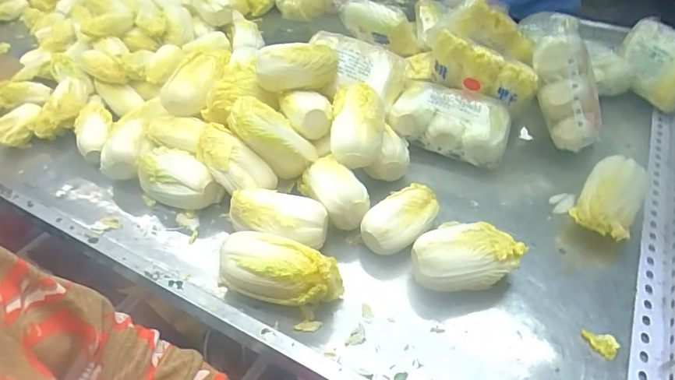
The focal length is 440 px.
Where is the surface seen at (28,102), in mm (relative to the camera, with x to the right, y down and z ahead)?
(-568, -161, 812)

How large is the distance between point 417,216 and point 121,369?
0.382 meters

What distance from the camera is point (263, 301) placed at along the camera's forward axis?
20.87 inches

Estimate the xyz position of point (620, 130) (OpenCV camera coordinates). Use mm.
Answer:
(498, -105, 779)

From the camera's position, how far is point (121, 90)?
81.5 centimetres

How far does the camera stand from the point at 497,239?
1.705 feet

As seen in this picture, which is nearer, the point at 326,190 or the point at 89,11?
the point at 326,190

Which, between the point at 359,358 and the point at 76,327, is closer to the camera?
the point at 76,327

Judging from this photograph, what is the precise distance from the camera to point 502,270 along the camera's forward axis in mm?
517

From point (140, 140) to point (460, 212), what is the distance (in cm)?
51.3

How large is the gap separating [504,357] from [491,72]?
1.463 ft

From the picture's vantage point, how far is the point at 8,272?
254 millimetres

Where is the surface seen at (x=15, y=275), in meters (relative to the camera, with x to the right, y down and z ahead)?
(-0.188, 0.050, 0.257)

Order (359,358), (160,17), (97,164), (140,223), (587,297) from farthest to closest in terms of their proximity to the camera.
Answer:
(160,17), (97,164), (140,223), (587,297), (359,358)

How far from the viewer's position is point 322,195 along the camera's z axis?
1.952 ft

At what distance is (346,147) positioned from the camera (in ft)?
2.025

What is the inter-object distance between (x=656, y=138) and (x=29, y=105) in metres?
1.094

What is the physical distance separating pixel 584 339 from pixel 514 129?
427mm

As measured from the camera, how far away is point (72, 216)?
25.18 inches

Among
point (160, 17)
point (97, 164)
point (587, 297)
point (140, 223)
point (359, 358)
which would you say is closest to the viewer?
point (359, 358)

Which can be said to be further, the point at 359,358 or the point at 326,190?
the point at 326,190

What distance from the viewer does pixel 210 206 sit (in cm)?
65.0

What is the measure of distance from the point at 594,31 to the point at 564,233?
62.0cm
